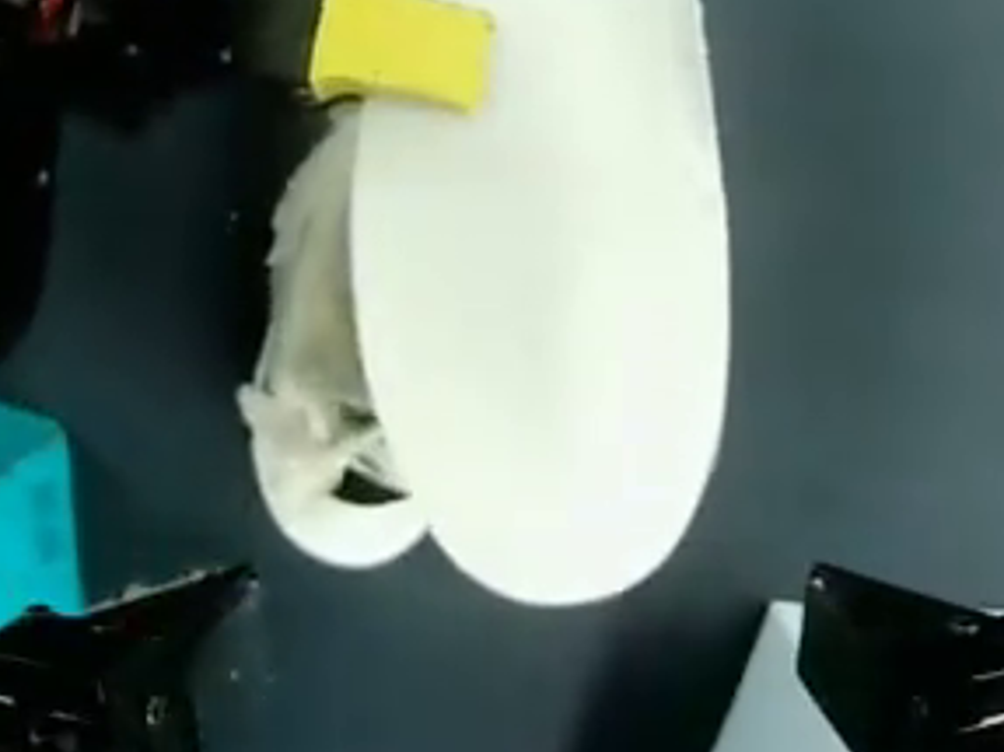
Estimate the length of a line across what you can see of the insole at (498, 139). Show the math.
True size: about 7.9 cm
Opposite edges: (353, 149), (716, 126)
Size in pixels = sqrt((716 - 353)^2 + (149 - 126)^2) = 364 px
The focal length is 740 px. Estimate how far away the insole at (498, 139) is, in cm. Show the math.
Depth = focal length * true size / size in pixels = 740 * 7.9 / 364 = 16.1 cm
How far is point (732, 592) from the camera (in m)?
0.355
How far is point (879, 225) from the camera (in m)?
0.318
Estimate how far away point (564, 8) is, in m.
0.152
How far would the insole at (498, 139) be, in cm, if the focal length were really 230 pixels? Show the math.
Depth = focal length * true size / size in pixels = 230 * 7.9 / 364 = 5.0 cm
